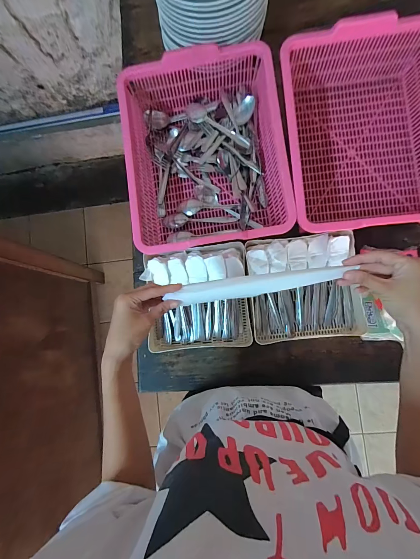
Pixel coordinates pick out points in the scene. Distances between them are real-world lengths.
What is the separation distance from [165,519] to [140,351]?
17.27 inches

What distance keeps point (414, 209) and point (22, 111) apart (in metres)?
1.624

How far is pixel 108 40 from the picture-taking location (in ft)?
3.482

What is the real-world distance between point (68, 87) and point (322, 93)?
1104 mm

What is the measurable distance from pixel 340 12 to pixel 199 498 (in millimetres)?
986

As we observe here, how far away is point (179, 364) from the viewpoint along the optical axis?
2.011 ft

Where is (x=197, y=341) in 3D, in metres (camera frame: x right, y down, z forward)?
(-0.029, 0.137, 0.603)

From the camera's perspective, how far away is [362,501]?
0.201m

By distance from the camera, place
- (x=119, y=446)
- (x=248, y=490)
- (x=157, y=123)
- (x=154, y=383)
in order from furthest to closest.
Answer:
1. (x=157, y=123)
2. (x=154, y=383)
3. (x=119, y=446)
4. (x=248, y=490)

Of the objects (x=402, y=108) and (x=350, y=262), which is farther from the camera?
(x=402, y=108)

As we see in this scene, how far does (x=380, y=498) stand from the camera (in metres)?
0.204

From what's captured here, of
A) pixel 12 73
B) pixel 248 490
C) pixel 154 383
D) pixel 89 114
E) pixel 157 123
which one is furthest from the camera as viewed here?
pixel 89 114

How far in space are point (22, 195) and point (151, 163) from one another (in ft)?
4.246

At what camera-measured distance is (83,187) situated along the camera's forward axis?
1582 millimetres

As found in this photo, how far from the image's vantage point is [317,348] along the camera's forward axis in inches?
23.44

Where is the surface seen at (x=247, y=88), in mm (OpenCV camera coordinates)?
(81, -420, 651)

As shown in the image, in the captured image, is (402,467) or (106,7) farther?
(106,7)

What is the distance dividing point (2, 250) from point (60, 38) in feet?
2.686

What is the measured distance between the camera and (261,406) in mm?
403

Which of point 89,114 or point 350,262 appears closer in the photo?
point 350,262

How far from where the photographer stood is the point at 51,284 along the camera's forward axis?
2.842ft

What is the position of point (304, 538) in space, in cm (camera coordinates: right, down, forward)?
(6.4, 17.7, 18.1)

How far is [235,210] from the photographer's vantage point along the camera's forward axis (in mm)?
661
